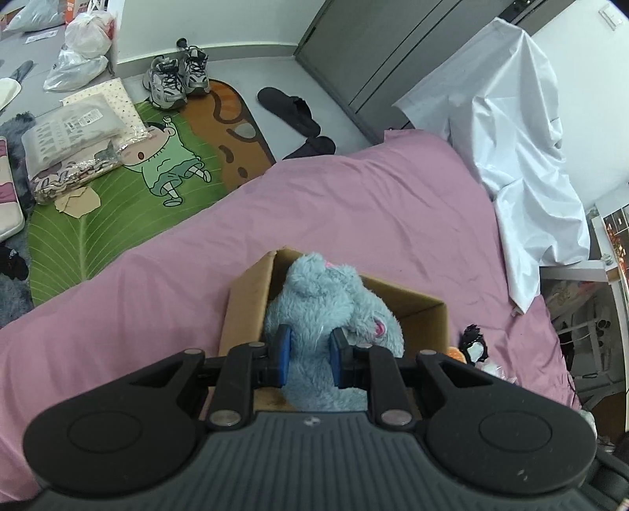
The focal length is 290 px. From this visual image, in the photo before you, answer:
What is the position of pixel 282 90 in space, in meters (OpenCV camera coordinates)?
(-0.122, -0.745, 1.107)

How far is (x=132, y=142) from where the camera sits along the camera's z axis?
0.692 metres

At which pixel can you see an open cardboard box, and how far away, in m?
[246, 299], 0.180 m

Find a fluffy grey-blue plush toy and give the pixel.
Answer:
(326, 303)

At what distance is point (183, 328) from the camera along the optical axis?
0.696 ft

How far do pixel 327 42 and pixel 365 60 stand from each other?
0.793 ft

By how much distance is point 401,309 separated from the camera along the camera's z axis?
0.242 m

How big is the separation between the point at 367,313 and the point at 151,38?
116.8 cm

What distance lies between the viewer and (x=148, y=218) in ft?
2.177

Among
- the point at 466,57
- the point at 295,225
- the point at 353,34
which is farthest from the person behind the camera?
the point at 353,34

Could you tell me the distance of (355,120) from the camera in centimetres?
123.2

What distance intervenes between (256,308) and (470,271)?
39.0cm

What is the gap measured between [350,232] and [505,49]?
602 mm

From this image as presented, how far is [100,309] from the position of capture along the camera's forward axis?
0.187 meters

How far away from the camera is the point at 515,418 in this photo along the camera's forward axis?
50 millimetres

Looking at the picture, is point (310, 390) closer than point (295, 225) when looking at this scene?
Yes

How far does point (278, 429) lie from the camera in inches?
2.21

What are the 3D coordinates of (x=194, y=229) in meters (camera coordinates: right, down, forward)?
(-0.110, -0.031, 0.259)

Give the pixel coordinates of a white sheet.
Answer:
(523, 157)

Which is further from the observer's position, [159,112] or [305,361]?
[159,112]

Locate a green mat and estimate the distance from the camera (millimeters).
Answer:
[118,197], 639 millimeters
